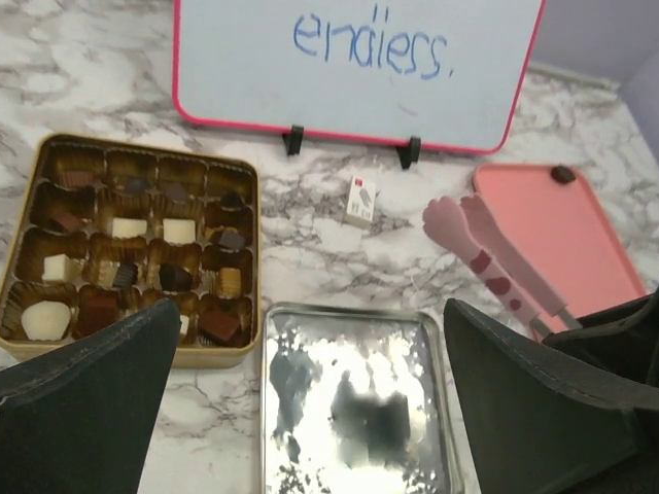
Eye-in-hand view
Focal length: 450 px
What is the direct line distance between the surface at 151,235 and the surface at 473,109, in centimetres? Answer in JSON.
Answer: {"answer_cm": 41.5}
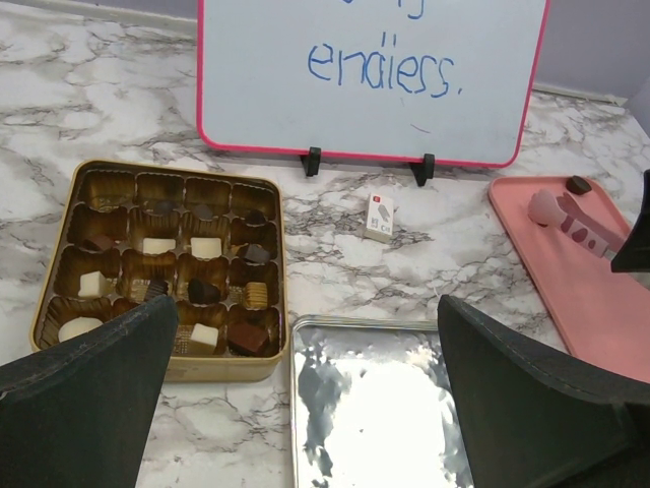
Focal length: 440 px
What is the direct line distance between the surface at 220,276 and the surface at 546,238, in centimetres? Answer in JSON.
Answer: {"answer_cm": 43.5}
